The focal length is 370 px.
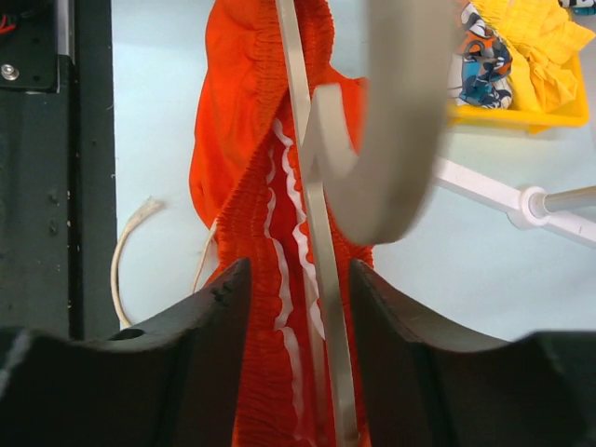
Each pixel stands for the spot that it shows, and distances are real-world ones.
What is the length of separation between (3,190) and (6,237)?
44 mm

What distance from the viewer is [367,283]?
0.377 feet

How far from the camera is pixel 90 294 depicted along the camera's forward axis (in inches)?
13.65

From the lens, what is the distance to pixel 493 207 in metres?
0.498

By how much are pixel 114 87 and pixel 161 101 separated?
4.9cm

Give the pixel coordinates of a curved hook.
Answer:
[391, 120]

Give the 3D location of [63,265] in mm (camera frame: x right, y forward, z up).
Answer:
(-225, 341, -38)

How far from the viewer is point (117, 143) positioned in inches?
14.68

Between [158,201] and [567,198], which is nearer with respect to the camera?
[158,201]

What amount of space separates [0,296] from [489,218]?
560 millimetres

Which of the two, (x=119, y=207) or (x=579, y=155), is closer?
(x=119, y=207)

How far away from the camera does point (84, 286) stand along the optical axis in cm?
34.6

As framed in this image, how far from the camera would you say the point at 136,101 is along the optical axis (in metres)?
0.385

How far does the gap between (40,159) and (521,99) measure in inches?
22.35

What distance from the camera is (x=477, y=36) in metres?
0.389

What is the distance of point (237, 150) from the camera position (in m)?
0.278

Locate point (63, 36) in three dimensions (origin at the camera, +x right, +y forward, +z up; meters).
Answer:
(-0.245, 0.369, 0.194)

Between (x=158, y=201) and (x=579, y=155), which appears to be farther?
(x=579, y=155)
